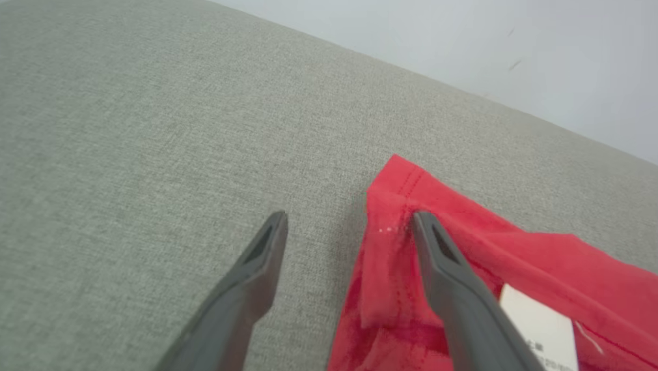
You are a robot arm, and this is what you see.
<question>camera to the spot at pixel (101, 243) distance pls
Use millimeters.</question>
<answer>121 millimetres</answer>
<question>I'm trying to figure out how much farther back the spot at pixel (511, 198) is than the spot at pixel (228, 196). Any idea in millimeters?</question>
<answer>45 millimetres</answer>
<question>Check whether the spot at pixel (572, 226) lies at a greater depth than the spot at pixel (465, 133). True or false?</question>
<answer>false</answer>
